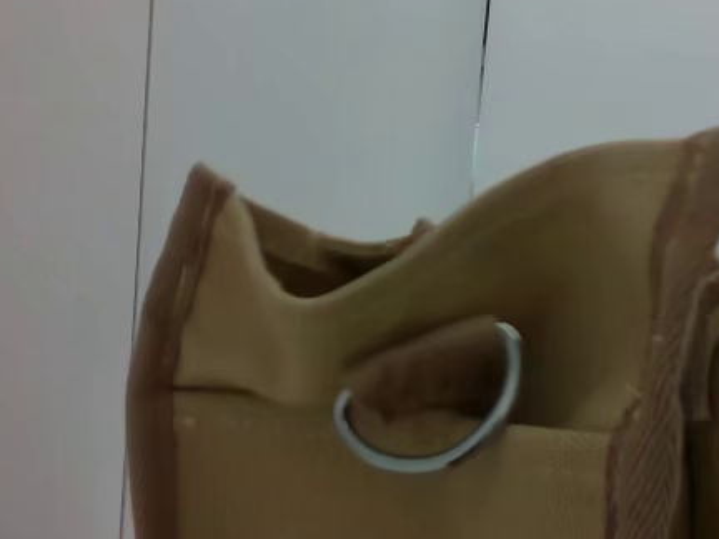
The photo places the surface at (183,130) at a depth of 576 mm.
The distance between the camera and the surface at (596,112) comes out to 839 mm.
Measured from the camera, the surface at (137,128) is 547 mm away.
